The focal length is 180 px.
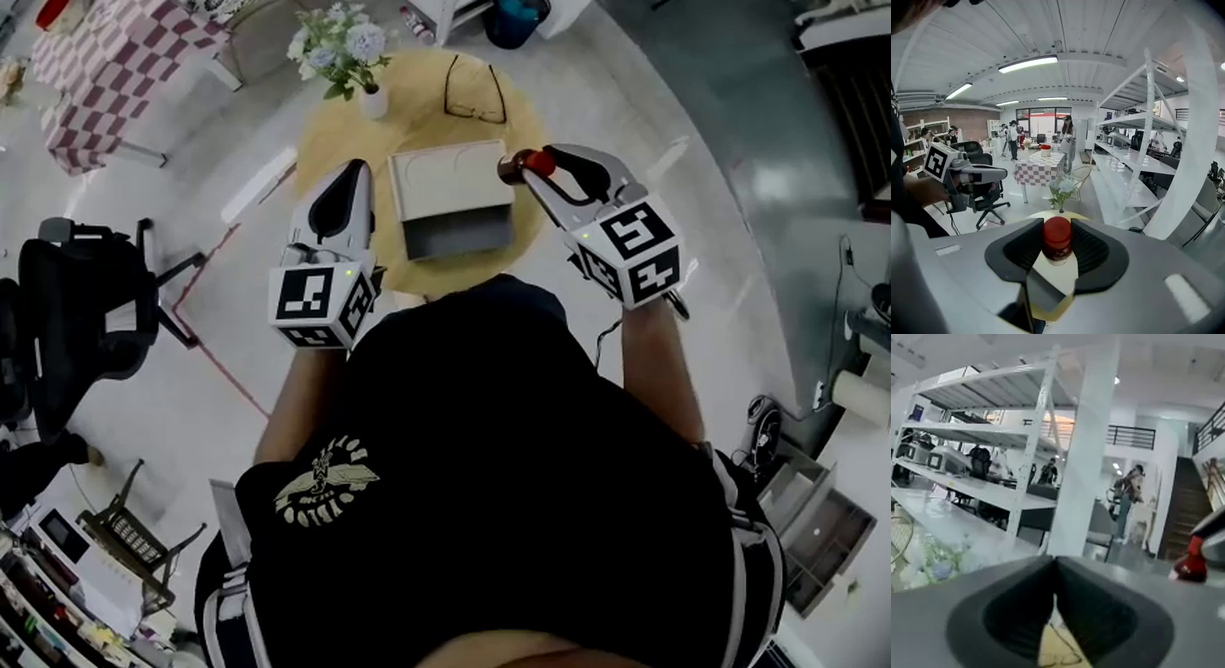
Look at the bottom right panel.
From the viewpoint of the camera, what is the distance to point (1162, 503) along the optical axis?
2.84 m

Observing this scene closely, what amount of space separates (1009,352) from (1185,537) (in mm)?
4109

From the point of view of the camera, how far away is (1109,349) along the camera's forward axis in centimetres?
118.7

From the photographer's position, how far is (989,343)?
1692 mm

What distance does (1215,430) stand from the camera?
3.96 meters

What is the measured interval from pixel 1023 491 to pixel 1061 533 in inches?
20.63

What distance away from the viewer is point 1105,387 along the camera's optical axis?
1235 millimetres

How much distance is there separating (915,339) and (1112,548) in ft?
15.76

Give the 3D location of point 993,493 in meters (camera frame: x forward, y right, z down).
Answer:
(1.191, -0.428, -0.045)

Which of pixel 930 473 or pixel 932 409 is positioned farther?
pixel 932 409

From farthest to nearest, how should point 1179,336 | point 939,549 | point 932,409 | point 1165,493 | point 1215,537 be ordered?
point 932,409, point 1165,493, point 1179,336, point 939,549, point 1215,537

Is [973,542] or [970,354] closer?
[973,542]

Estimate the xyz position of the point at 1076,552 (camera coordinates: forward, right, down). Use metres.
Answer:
(1.411, 0.144, 0.389)

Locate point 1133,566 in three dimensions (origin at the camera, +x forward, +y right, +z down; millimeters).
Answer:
(2443, 1018, 917)

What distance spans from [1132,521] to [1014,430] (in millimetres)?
3116

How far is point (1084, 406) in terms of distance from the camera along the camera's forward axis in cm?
126.4

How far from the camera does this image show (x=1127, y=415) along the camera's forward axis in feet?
21.97

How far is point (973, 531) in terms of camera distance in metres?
1.53

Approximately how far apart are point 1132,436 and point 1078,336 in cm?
620.8

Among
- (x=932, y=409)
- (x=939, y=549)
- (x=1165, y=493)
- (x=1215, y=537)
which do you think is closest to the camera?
(x=1215, y=537)

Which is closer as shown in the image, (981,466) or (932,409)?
(981,466)

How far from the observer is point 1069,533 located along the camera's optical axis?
1332 millimetres

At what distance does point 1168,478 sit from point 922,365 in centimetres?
492.5
